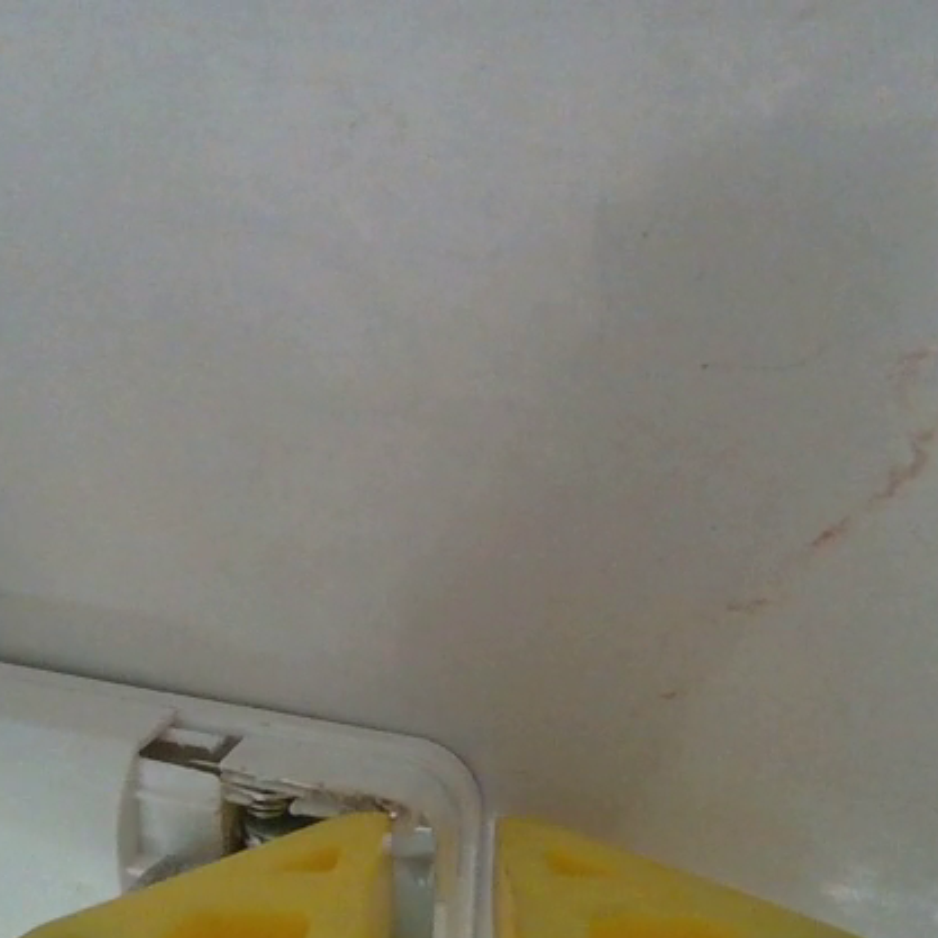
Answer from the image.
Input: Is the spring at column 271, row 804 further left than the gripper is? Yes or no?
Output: yes
